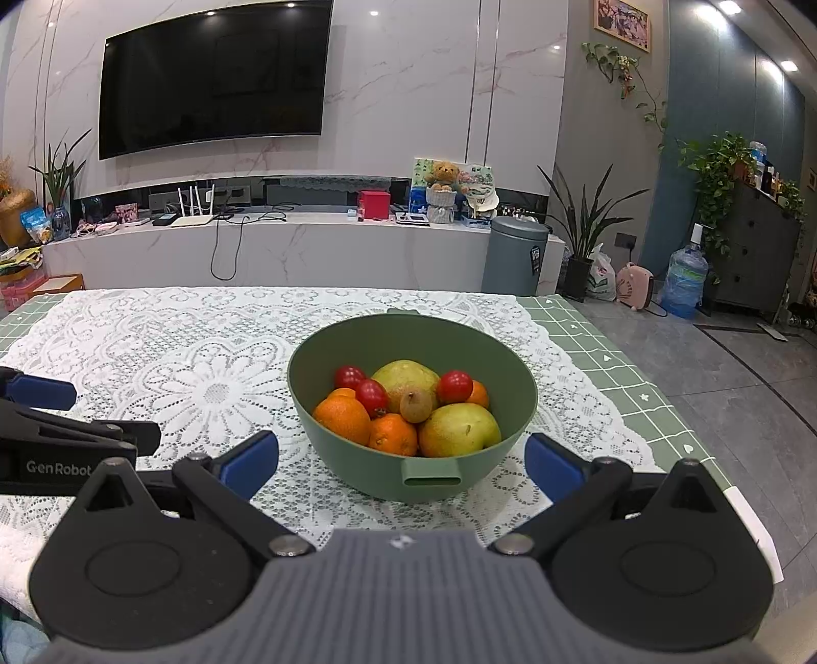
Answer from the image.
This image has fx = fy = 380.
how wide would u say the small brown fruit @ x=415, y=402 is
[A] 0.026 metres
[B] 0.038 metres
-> [A] 0.026 metres
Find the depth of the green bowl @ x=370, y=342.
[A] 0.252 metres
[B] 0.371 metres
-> [B] 0.371 metres
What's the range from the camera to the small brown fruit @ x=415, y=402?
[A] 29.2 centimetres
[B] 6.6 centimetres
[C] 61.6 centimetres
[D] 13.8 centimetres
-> [A] 29.2 centimetres
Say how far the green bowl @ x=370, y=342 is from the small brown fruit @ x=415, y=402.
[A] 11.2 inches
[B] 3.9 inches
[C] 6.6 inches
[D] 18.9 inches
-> [B] 3.9 inches
